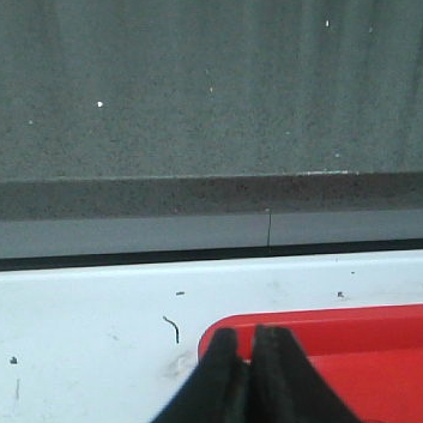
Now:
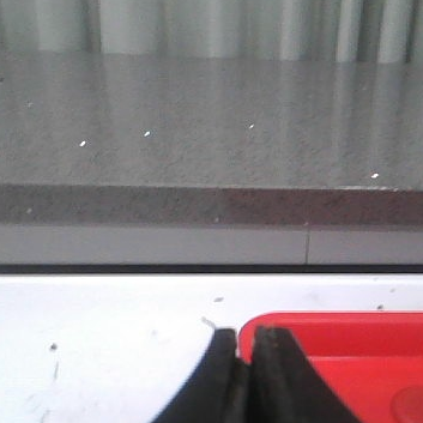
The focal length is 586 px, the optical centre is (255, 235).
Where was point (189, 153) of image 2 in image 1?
[145, 131]
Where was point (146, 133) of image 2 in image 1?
[99, 104]
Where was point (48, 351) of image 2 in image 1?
[10, 360]
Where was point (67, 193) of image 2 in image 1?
[17, 190]
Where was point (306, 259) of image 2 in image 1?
[267, 242]
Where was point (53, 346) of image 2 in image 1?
[11, 359]
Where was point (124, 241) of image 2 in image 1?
[81, 231]
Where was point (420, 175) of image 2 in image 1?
[382, 152]
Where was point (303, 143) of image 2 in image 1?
[265, 111]
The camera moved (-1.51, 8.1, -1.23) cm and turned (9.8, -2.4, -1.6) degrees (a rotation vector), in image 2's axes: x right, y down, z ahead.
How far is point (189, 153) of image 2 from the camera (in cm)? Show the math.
In image 1: (145, 131)
Lens distortion: small
Corrected for the turn = (145, 131) rotated by (-9.8, 2.4, 1.6) degrees = (173, 230)
Parallax in y = 230 - 153 = 77 px
Pixels from centre = 230 - 235 = -5 px
Depth = (focal length × move down - pixels from centre × move ahead) / parallax = (586 × 8.1 - (-5) × (-1.23)) / 77 = (4746.6 - 6.15) / 77 = 4740.45 / 77 = 61.6 cm
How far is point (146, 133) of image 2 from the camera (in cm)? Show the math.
In image 1: (99, 104)
Lens distortion: small
Corrected for the turn = (99, 104) rotated by (-9.8, 2.4, 1.6) degrees = (131, 203)
Parallax in y = 203 - 133 = 70 px
Pixels from centre = 203 - 235 = -32 px
Depth = (focal length × move down - pixels from centre × move ahead) / parallax = (586 × 8.1 - (-32) × (-1.23)) / 70 = (4746.6 - 39.36) / 70 = 4707.24 / 70 = 67.2 cm
